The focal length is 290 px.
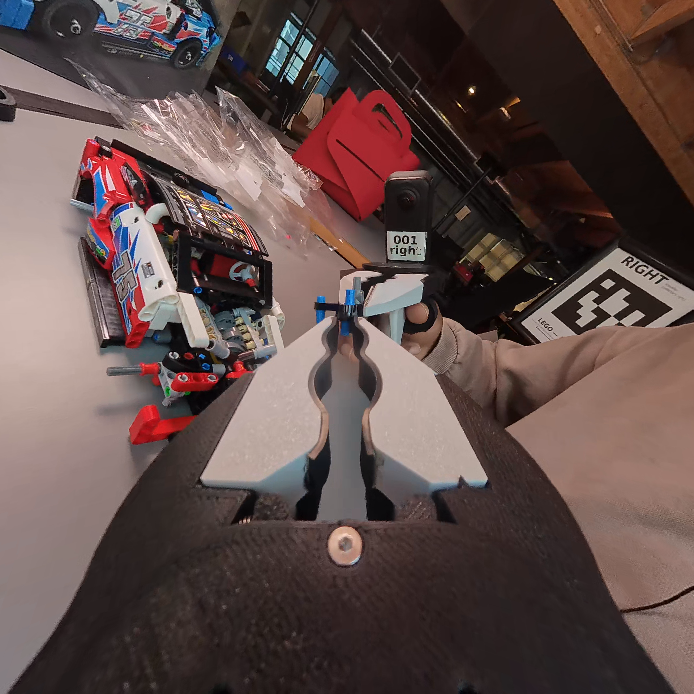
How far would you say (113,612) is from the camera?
4.5 centimetres

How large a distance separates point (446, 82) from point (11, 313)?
6066mm

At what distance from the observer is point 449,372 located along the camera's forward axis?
0.359m

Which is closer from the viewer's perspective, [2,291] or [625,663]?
[625,663]

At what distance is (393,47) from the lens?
4.197 m

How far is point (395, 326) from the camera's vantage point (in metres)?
0.212

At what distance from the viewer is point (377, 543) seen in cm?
5.1

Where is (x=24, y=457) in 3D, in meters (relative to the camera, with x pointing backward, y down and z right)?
(-0.118, 0.044, -0.131)

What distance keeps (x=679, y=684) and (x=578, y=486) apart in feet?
0.368

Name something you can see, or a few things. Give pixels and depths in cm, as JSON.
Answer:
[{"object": "part-built lego car", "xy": [157, 259], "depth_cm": 17.8}, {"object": "grey table", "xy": [45, 432], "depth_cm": 12.7}]

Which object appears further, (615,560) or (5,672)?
(615,560)

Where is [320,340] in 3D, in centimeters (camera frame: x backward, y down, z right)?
(-11.3, -0.3, -1.0)

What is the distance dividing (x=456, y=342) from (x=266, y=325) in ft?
0.766

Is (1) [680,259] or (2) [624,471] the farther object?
(1) [680,259]

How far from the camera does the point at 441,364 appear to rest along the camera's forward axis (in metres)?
0.345

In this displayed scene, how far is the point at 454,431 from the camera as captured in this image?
76 millimetres

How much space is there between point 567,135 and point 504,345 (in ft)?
14.423

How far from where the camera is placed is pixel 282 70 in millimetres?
3936
